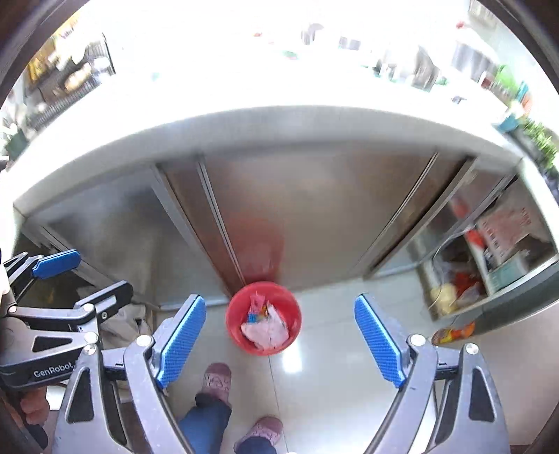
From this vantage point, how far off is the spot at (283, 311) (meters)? 0.709
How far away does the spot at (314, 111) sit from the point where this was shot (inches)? 6.9
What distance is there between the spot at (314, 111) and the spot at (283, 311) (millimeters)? 652
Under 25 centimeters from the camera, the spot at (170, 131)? yes
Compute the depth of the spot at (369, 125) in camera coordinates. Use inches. 7.7
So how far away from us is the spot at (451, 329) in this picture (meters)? 0.638
